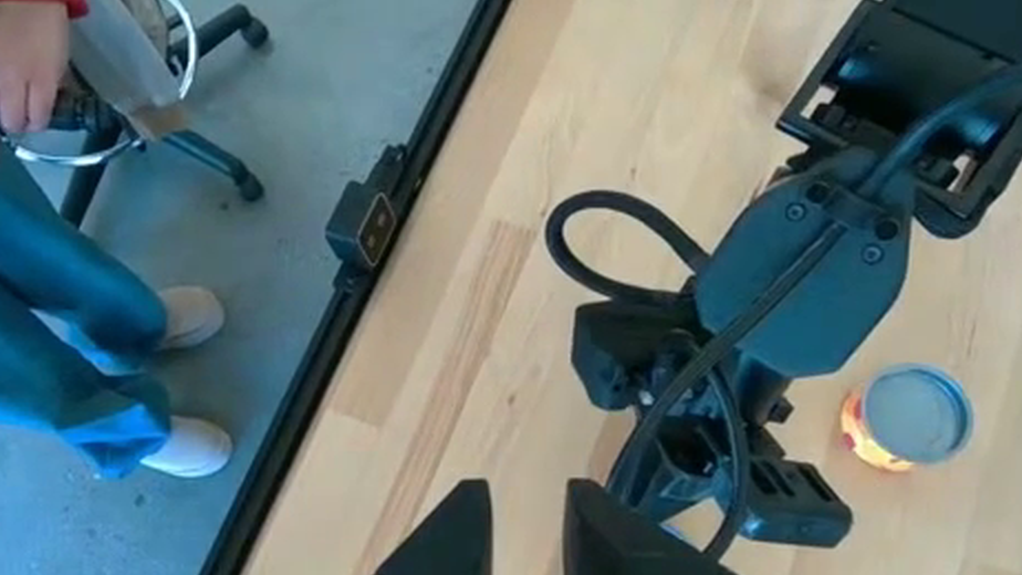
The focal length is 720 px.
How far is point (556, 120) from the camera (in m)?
0.56
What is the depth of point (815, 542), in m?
0.31
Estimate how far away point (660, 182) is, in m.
0.53
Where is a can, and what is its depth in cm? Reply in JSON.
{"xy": [908, 419], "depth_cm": 44.1}
